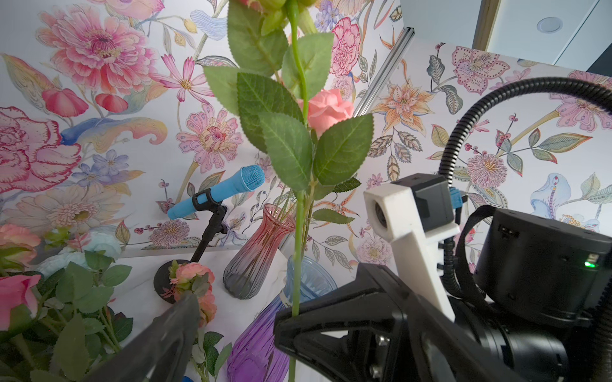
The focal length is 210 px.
Operator: how far apart the point at (151, 336) and the blue microphone @ (232, 188)
Robot: 36.7 cm
Operator: Range to the point at (552, 205)?
Robot: 55.2 cm
Operator: Find how much deeper the point at (340, 300) is than the point at (151, 336) in this image.
Robot: 8.4 cm
Operator: Taking 23 cm as the threshold, is the blue microphone @ (232, 188) beyond it from the camera? Reply YES or NO.
Robot: YES
Operator: Need depth of the point at (228, 230) from the camera.
Robot: 69.0 cm
